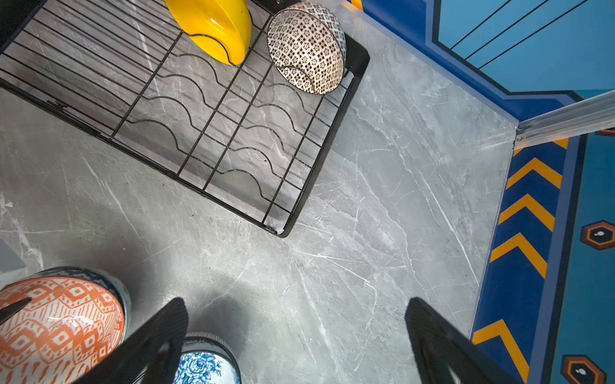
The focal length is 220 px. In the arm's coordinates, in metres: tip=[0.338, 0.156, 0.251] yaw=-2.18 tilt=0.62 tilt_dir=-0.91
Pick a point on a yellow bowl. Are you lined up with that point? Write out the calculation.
Yellow bowl: at (227, 16)
Where the gripper would land if it went straight down: (264, 242)
Gap right in the picture ≈ -0.050 m
Gap up in the picture ≈ 0.243 m
Picture right, in the arm's axes = (cos(yaw), sin(yaw)) = (cos(-2.18), sin(-2.18)) = (-0.572, -0.820)
Picture up, in the arm's axes = (-sin(yaw), cos(yaw)) = (0.820, -0.572)
Move = gap right * picture right + gap up * picture up = -0.050 * (-0.572, -0.820) + 0.243 * (0.820, -0.572) = (0.228, -0.098) m
Goal = tip + move = (0.338, 0.156) + (0.228, -0.098) = (0.566, 0.058) m
Length of the move = sqrt(0.228^2 + (-0.098)^2) = 0.248 m
Lined up (within 0.02 m)? 0.248 >= 0.02, so no
